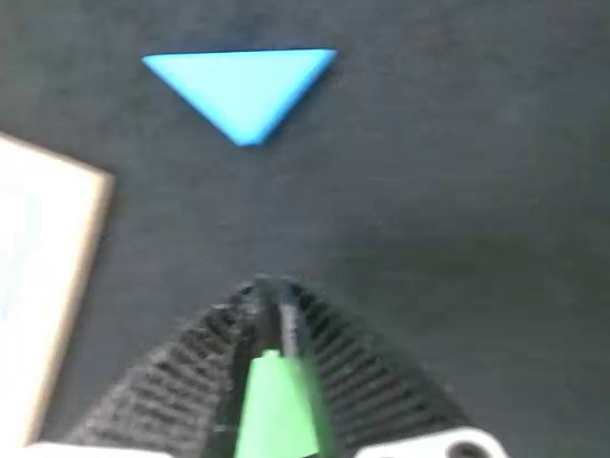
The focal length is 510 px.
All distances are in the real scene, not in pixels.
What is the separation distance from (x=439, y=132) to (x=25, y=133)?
0.117 meters

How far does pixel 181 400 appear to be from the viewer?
88 mm

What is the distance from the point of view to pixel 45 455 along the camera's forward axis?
76 millimetres

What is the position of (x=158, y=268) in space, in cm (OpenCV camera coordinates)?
(-4.3, 1.2, 15.1)

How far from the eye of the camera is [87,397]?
0.156 metres

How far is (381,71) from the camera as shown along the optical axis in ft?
0.476

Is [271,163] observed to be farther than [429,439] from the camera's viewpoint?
Yes

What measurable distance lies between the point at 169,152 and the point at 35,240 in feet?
0.148

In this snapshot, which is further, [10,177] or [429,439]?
[10,177]

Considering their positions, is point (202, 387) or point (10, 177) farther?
point (10, 177)

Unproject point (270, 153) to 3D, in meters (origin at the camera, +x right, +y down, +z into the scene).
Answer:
(-0.010, -0.022, 0.147)

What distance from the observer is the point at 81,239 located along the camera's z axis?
14.7 centimetres

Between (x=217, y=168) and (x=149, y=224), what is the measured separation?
0.026m

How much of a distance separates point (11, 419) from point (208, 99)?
0.113 metres

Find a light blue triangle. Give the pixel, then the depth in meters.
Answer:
(242,87), 0.138 meters

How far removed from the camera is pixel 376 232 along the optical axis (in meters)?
0.151

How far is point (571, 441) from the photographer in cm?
16.3

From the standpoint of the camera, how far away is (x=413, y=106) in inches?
5.78
